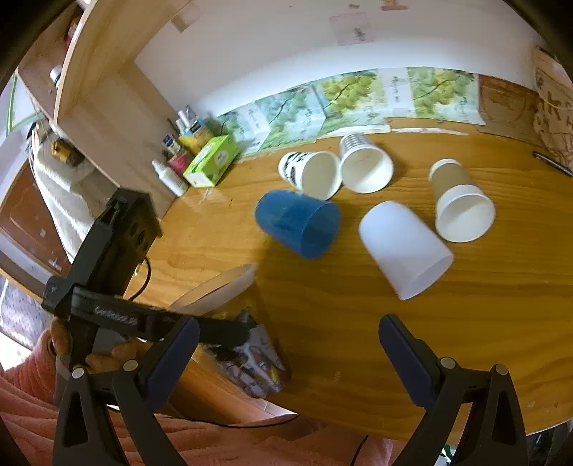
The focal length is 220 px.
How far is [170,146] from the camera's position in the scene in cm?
46.0

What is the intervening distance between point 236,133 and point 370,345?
0.621m

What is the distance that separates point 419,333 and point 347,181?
209 mm

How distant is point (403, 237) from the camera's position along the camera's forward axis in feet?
0.595

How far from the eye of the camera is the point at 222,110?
0.501 meters

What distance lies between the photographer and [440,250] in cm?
16.1

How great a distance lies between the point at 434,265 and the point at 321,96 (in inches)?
17.13

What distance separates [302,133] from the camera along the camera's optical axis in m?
0.453

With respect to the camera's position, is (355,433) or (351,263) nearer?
(355,433)

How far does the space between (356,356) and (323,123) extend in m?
0.467

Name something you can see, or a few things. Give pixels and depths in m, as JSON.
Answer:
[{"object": "blue cup", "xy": [299, 222], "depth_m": 0.236}, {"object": "white cup", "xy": [405, 247], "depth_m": 0.177}, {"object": "green tissue box", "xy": [211, 161], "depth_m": 0.459}, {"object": "wooden table", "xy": [358, 323], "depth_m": 0.213}]

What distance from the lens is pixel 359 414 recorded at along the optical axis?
0.538 feet

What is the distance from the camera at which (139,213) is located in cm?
15.0

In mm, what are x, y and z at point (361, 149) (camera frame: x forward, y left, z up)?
(243, -89, 126)

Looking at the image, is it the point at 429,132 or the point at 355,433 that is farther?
the point at 429,132

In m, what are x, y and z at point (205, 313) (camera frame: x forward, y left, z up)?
(0.140, 0.058, -0.042)

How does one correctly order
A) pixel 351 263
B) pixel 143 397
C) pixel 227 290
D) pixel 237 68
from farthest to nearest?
1. pixel 237 68
2. pixel 351 263
3. pixel 227 290
4. pixel 143 397

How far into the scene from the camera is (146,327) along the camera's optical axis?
10.1 cm
